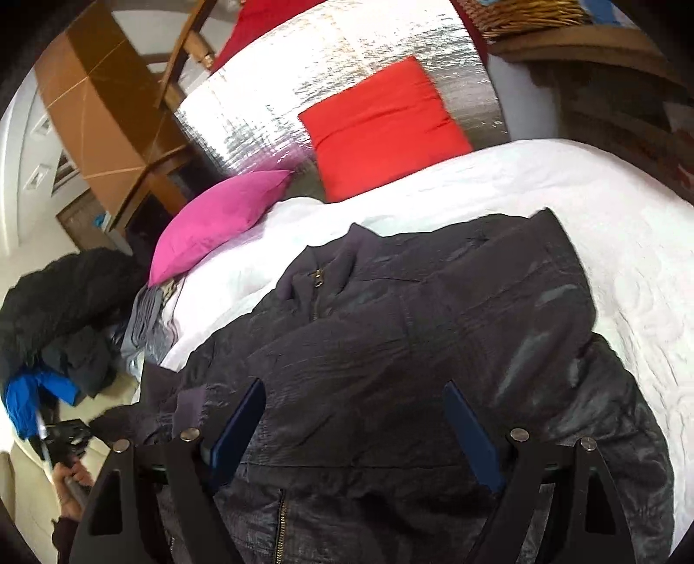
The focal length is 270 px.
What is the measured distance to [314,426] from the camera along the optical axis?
0.19 meters

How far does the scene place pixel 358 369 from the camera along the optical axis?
210 millimetres

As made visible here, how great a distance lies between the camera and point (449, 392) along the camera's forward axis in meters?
0.11

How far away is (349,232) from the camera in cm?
38.1

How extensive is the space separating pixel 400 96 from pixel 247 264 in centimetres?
57.1

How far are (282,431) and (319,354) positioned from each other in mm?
78

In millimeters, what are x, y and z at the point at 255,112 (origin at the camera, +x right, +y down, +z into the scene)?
(-314, -634, 667)

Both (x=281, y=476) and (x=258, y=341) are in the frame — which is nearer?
(x=281, y=476)

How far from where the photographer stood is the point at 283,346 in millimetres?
270

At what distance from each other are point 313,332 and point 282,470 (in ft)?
0.44

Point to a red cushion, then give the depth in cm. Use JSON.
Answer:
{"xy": [382, 125], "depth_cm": 55.9}

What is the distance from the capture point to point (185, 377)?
1.087 feet

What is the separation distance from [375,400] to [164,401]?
323 millimetres

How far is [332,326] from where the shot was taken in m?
0.25

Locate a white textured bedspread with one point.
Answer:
(607,242)

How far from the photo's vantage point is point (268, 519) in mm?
146

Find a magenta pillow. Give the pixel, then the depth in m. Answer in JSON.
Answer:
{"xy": [217, 216], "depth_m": 0.482}

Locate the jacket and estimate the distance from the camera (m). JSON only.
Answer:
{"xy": [412, 347], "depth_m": 0.199}

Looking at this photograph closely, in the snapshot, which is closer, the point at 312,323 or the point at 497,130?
the point at 312,323

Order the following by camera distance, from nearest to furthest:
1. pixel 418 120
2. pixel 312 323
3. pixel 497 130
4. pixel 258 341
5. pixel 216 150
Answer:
pixel 312 323 → pixel 258 341 → pixel 418 120 → pixel 497 130 → pixel 216 150

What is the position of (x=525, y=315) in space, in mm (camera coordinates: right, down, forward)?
(118, 7, 154)
